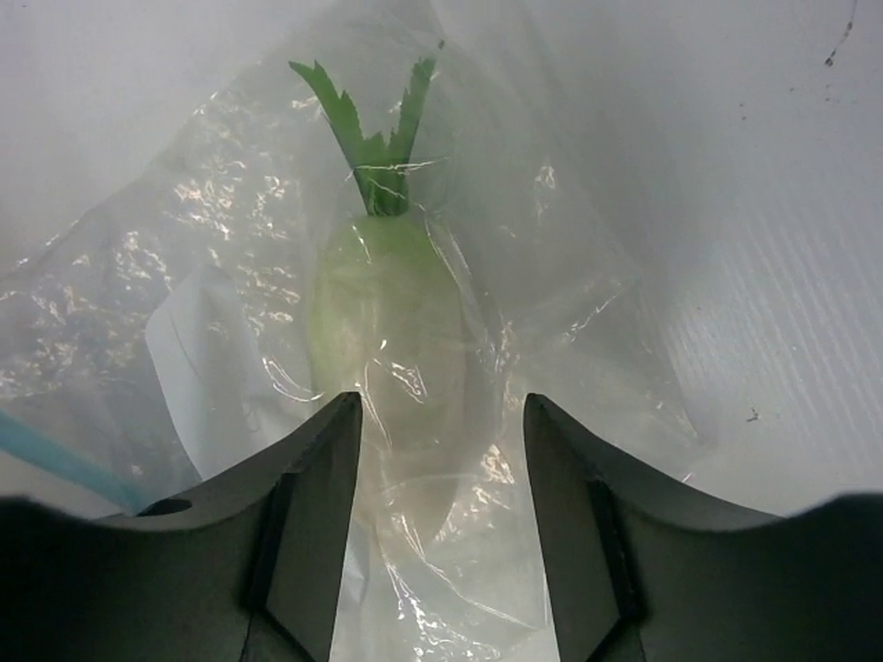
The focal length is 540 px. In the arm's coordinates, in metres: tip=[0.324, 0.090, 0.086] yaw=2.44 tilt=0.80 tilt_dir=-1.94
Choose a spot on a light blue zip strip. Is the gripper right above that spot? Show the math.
Light blue zip strip: at (25, 444)
Going straight down, the gripper lands at: (500, 362)
Error right in the image ≈ -0.257 m
Error up in the image ≈ -0.055 m
Image right, in the arm's axes = (cos(yaw), sin(yaw)) = (cos(2.44), sin(2.44)) = (-0.764, 0.645)
Image up, in the arm's axes = (-sin(yaw), cos(yaw)) = (-0.645, -0.764)
Move = error right × image right + error up × image up = -0.257 × (-0.764, 0.645) + (-0.055) × (-0.645, -0.764) = (0.232, -0.124) m
Target = tip + move = (0.324, 0.090) + (0.232, -0.124) = (0.556, -0.034) m
Length of the move = √(0.232² + (-0.124)²) = 0.263 m
Lined up (within 0.02 m)? 0.263 ≥ 0.02, so no
